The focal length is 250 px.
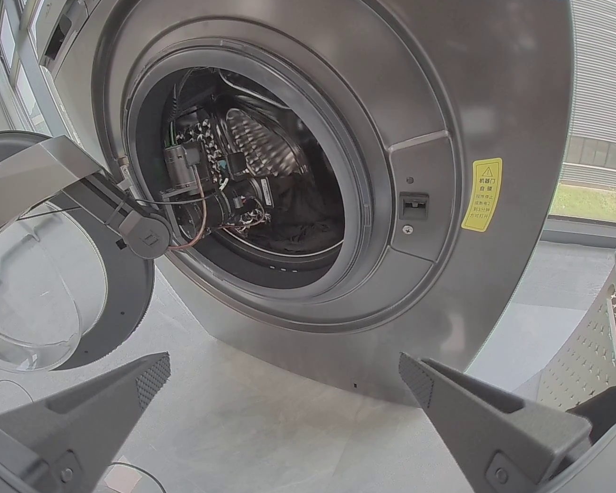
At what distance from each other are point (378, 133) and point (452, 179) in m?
0.058

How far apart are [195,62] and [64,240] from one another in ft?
1.047

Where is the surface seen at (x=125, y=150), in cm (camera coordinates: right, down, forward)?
(-25.1, -13.2, 26.8)

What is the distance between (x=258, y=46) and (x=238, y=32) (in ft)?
0.067

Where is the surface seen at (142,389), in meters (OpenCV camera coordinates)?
(-0.060, 0.055, 0.072)

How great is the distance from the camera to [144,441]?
17.32 inches

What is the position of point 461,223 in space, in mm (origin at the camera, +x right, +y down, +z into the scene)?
(113, -16, 165)

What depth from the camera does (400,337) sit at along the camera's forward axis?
0.940ft

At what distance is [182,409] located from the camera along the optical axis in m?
0.511

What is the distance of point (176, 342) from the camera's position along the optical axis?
677 millimetres

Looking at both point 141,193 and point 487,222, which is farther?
point 141,193

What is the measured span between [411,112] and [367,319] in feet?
0.757

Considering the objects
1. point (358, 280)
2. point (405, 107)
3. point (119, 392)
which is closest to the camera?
point (119, 392)

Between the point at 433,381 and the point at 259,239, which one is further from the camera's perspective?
the point at 259,239

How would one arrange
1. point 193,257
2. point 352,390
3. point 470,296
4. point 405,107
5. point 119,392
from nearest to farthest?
1. point 119,392
2. point 405,107
3. point 470,296
4. point 193,257
5. point 352,390

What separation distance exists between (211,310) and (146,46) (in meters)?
0.470

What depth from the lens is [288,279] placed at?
0.344m

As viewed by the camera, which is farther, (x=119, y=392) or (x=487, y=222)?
(x=487, y=222)

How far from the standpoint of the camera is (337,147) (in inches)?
6.63

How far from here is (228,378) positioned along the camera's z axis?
1.875 feet

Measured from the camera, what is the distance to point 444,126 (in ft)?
0.427

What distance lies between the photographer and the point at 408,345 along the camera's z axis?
29.3 cm

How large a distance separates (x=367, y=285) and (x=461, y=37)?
222 mm
